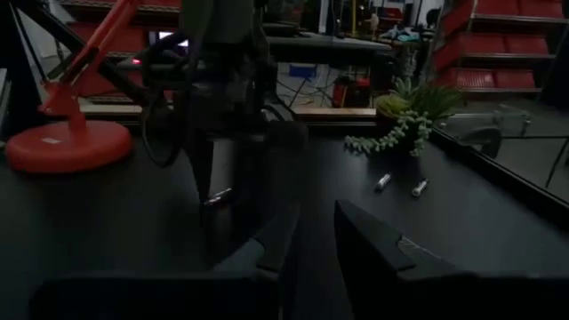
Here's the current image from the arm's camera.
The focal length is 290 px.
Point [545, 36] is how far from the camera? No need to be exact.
roughly 2.9m
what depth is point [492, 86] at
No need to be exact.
roughly 3.0m
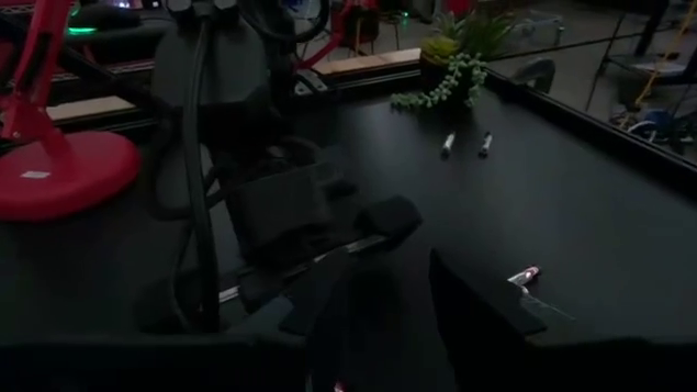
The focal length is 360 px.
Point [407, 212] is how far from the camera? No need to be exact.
roughly 0.3m
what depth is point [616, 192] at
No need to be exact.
roughly 0.4m
